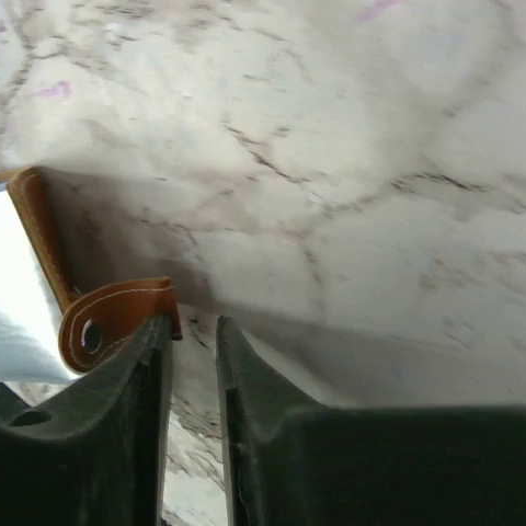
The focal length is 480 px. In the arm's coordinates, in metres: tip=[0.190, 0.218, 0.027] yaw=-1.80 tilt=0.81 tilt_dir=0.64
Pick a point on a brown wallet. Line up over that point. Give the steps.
Brown wallet: pixel (124, 301)
Where the gripper would land: (221, 309)
Offset right in the image: about -0.026 m
Offset up in the image: about 0.002 m
Image right, in the arm's axes = (cos(yaw), sin(yaw)) = (cos(-1.80), sin(-1.80)) = (-0.227, -0.974)
Image up, in the arm's axes = (-sin(yaw), cos(yaw)) = (0.974, -0.227)
Move = offset right * image right + offset up * image up = -0.026 * (-0.227, -0.974) + 0.002 * (0.974, -0.227) = (0.008, 0.025) m
Goal = tip + move = (0.190, 0.218) + (0.008, 0.025) = (0.198, 0.243) m
Length of the move = sqrt(0.008^2 + 0.025^2) = 0.026 m
Already lined up (within 0.02 m)? 0.026 >= 0.02, so no
